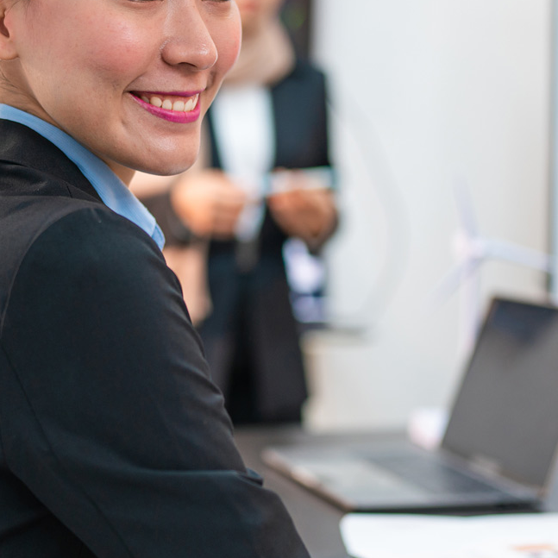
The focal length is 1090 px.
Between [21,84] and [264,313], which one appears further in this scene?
[264,313]

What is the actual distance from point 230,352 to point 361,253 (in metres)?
0.91

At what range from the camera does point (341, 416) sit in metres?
3.21

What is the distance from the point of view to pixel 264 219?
8.22 ft

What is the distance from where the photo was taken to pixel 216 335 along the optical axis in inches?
92.1

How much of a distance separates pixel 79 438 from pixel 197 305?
1.79m

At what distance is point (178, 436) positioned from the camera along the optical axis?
0.68 meters

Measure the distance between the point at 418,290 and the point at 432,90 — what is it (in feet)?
1.92

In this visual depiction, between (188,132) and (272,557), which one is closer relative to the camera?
(272,557)

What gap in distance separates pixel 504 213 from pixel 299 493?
2.02 metres

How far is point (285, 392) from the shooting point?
7.74 feet

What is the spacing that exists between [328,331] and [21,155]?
2348mm

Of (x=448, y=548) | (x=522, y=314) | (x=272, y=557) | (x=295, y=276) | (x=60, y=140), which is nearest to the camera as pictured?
(x=272, y=557)

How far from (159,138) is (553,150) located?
221cm

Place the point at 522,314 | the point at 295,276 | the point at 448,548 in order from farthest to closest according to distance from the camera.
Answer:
the point at 295,276
the point at 522,314
the point at 448,548

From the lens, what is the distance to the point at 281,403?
2354 millimetres

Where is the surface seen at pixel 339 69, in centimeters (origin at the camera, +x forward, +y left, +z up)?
(314, -17, 60)

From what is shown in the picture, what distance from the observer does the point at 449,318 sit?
3.28m

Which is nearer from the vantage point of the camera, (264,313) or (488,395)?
(488,395)

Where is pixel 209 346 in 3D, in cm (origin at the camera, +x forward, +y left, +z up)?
(233, 15, -14)

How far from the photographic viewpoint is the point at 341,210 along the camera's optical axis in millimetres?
3066

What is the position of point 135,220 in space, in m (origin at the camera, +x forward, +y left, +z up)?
(0.91, 0.12, 0.05)

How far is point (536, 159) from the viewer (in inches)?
130
